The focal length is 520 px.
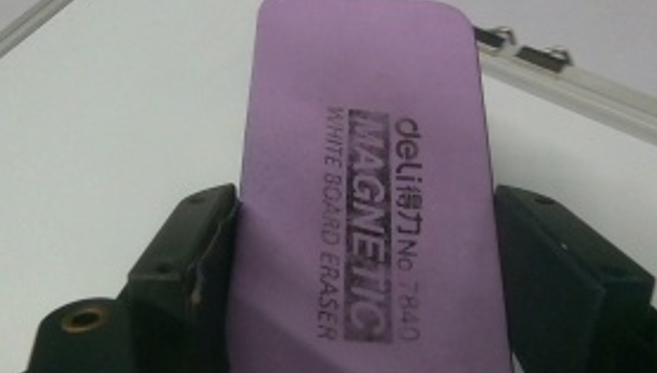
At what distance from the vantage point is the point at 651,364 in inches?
2.56

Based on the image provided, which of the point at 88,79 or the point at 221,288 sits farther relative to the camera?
the point at 88,79

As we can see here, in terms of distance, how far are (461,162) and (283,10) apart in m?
0.056

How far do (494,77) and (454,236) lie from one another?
127 mm

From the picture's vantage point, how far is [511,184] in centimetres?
17.9

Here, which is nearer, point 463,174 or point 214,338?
point 214,338

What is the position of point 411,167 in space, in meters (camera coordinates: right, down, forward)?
(0.016, -0.004, 0.099)

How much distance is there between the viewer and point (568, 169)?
178 millimetres

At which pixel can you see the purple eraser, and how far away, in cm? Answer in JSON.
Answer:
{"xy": [368, 245], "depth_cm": 9.2}

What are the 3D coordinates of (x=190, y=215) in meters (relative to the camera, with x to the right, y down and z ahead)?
(-0.024, 0.005, 0.088)

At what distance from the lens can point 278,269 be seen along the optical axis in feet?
0.293

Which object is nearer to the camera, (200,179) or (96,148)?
(200,179)

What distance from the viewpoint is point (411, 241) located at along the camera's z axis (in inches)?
3.65

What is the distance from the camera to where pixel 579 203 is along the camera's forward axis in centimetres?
17.1

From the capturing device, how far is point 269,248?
0.091m

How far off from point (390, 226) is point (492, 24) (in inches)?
6.66

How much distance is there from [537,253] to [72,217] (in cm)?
18.7

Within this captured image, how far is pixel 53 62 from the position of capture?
0.862 ft
